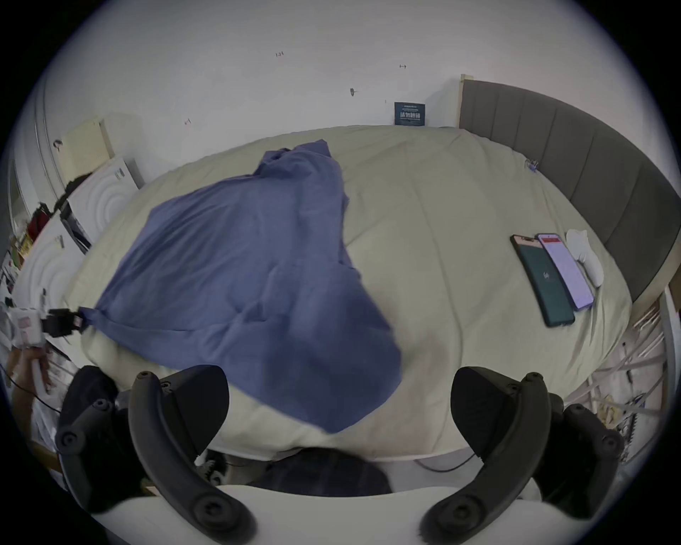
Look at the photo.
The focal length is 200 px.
Depth comparison of pixel x=247, y=182 and pixel x=233, y=402: the farther is pixel x=247, y=182.
Straight-line distance, pixel x=233, y=402 to pixel x=464, y=126: 1269 millimetres.
As far as I can tell, pixel x=407, y=138 is 570 millimetres from the camera.
A string stretched from pixel x=247, y=182 to pixel x=407, y=138 would measure 537 millimetres.
Pixel x=464, y=126 is at a depth of 715 millimetres.
The estimated depth of pixel x=186, y=220 from the camera is 357 millimetres.
Measured from the camera, the closer of pixel x=313, y=311 and pixel x=399, y=356 is pixel x=399, y=356.
